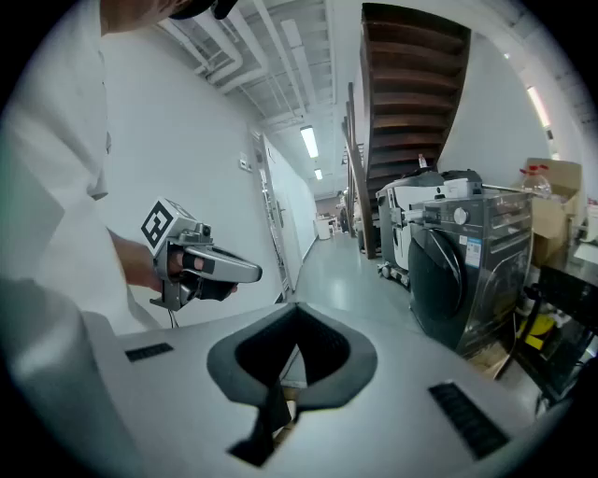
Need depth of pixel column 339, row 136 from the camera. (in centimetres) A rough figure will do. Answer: 267 cm from the camera.
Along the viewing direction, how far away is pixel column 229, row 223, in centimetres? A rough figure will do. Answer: It's roughly 98 cm from the lens.
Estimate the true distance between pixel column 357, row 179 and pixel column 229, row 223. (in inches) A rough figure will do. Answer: Estimated: 78 in.
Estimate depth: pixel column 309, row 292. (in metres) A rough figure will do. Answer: Somewhere near 1.69 m.
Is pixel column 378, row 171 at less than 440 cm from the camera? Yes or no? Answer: Yes
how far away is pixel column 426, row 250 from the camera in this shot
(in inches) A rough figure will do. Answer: Somewhere near 24 in.
